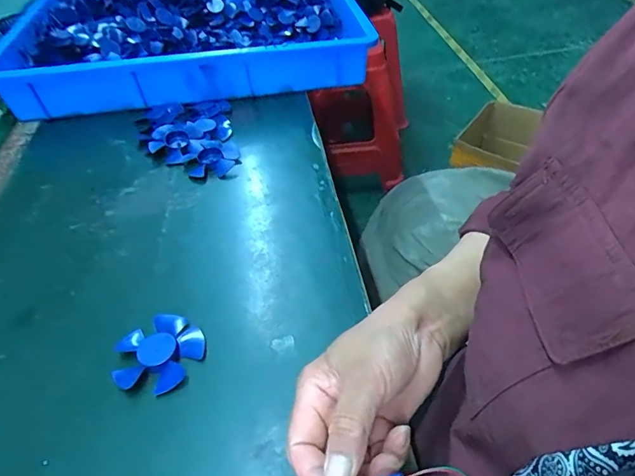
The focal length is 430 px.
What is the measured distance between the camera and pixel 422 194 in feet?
3.22

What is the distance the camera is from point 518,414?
205 mm

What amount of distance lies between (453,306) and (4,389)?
1.203 ft

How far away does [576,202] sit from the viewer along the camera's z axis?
0.734 feet

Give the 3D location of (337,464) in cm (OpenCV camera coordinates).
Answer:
(1.1, 12.1, 22.9)

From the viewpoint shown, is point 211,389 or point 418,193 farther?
point 418,193

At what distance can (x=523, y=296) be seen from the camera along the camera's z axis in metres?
0.22

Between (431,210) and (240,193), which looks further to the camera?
(431,210)

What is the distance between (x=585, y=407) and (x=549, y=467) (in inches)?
1.23

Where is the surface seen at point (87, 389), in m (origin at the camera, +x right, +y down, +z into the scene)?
(-0.184, 0.123, 0.365)

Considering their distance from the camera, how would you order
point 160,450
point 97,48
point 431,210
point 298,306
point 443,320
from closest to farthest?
point 443,320 → point 160,450 → point 298,306 → point 97,48 → point 431,210

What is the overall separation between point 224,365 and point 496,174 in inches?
34.06

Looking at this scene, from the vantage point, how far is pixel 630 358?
0.17m

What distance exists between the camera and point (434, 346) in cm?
28.1

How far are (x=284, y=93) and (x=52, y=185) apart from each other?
0.35m

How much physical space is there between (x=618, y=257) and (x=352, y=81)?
0.57 m

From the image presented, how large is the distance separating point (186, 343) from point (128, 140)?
38.3 cm

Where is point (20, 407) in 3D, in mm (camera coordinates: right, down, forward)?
(-233, 134, 361)

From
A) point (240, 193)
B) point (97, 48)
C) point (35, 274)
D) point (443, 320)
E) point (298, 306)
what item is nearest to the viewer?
point (443, 320)

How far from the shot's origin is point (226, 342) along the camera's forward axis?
388 mm

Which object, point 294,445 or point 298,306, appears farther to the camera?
point 298,306

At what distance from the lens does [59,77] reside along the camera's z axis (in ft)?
2.07

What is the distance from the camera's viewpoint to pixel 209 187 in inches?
21.55
